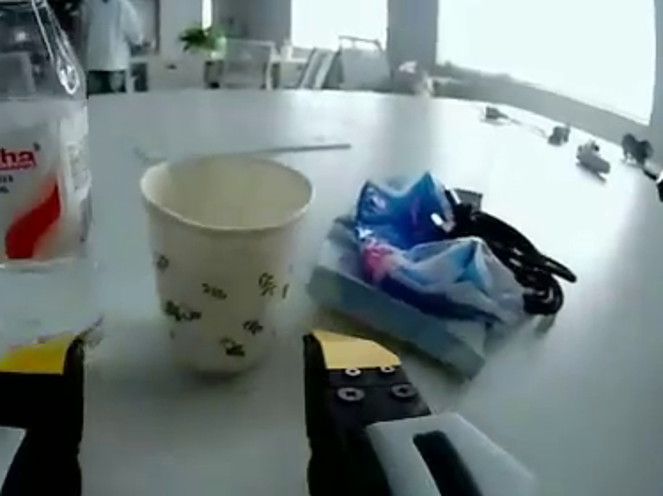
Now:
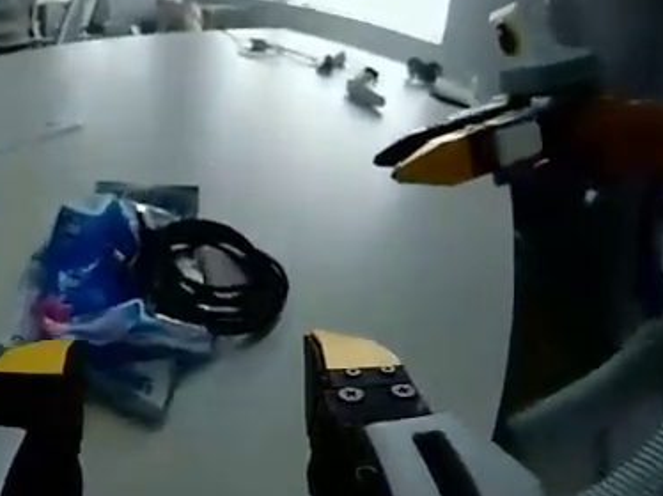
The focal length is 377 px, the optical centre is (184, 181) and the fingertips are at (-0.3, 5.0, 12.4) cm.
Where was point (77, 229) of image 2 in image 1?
[382, 203]
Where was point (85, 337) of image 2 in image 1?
[411, 279]
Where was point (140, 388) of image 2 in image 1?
[454, 342]
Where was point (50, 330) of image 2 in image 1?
[373, 268]
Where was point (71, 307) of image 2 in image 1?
[396, 251]
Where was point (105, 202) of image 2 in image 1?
[411, 182]
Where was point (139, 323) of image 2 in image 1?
[467, 272]
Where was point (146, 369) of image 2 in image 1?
[456, 327]
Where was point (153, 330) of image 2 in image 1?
[475, 284]
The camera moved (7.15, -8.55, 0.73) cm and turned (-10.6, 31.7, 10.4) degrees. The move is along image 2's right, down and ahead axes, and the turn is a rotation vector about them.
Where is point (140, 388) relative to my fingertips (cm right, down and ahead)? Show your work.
Same point in image 1: (454, 342)
Lens distortion: large, but it mostly cancels out here
With the camera's turn undone = (454, 342) rotated by (10.6, -31.7, -10.4) degrees = (217, 219)
Shift in y = 219 − 388 = -169 px
Pixels from centre = 219 − 181 = 38 px
Depth = (focal length × move down − pixels from centre × move ahead) / shift = (377 × (-8.55) − 38 × 0.73) / (-169) = (-3223.35 − 27.74) / (-169) = -3251.09 / (-169) = 19.2 cm
Right of the camera ≈ -2.5 cm
Down from the camera ≈ 11.9 cm
Offset = (right, down, depth) − fingertips = (-2.5, 11.9, 19.2) − (-0.3, 5.0, 12.4) = (-2.2, 6.9, 6.8) cm
Between the fingers? no
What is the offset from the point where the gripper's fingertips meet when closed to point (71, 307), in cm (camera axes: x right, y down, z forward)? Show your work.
Same point in image 1: (396, 251)
Lens distortion: large, but it mostly cancels out here
With the camera's turn undone = (396, 251) rotated by (10.6, -31.7, -10.4) degrees = (170, 159)
Shift in y = 159 − 307 = -148 px
Pixels from centre = 159 − 181 = -22 px
Depth = (focal length × move down − pixels from centre × move ahead) / shift = (377 × (-8.55) − (-22) × 0.73) / (-148) = (-3223.35 − (-16.06)) / (-148) = -3207.29 / (-148) = 21.7 cm
Right of the camera ≈ -7.0 cm
Down from the camera ≈ 7.8 cm
Offset = (right, down, depth) − fingertips = (-7.0, 7.8, 21.7) − (-0.3, 5.0, 12.4) = (-6.7, 2.8, 9.3) cm
Between the fingers? no
